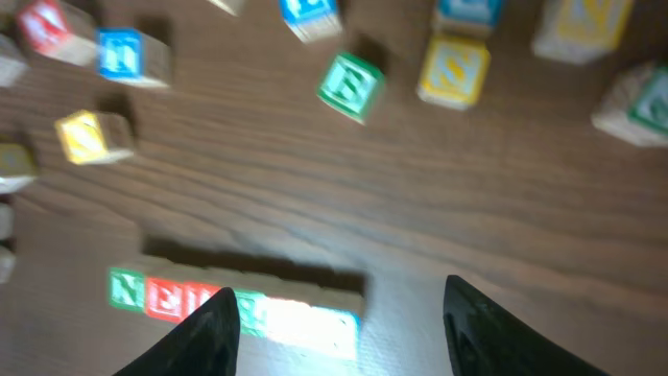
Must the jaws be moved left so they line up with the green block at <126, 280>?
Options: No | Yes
Yes
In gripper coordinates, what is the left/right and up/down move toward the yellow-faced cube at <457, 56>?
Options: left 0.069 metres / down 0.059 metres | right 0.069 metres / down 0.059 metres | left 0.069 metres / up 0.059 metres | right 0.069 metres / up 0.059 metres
right 0.069 metres / up 0.059 metres
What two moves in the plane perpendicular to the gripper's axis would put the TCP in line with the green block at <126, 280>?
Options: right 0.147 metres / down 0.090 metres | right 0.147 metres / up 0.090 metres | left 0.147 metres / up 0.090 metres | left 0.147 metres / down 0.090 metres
left 0.147 metres / down 0.090 metres
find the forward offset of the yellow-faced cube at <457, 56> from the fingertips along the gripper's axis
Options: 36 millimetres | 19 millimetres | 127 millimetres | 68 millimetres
127 millimetres
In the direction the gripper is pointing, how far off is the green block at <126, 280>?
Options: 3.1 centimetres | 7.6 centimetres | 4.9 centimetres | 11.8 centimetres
11.8 centimetres
